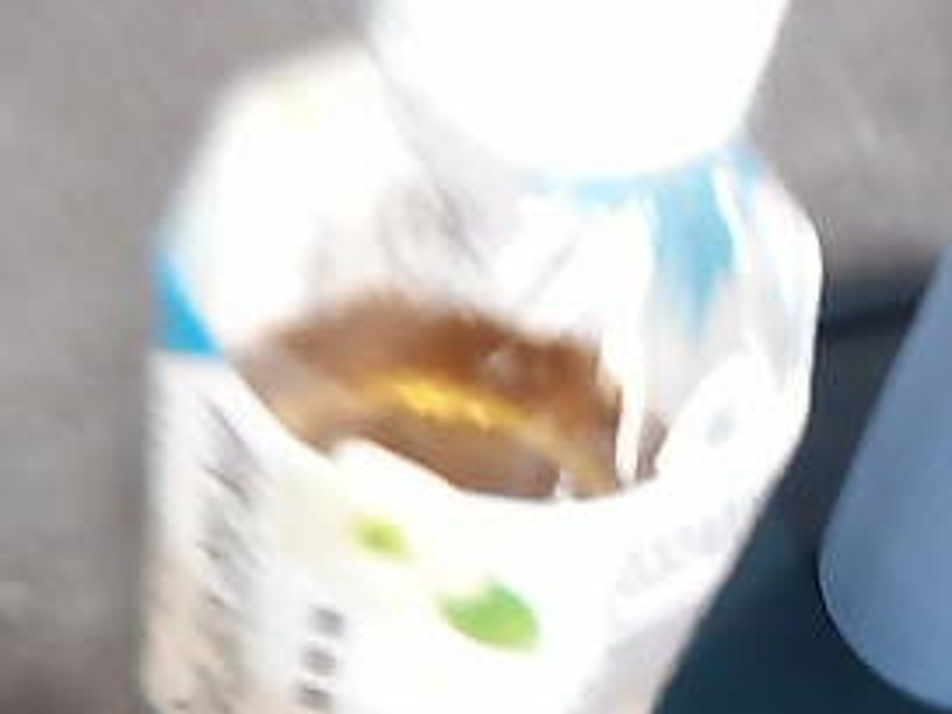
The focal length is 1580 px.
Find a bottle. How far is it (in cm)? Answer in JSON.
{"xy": [491, 281], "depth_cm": 13.7}
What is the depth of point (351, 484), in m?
0.14
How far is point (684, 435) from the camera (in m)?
0.14
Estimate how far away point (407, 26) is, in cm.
12.3
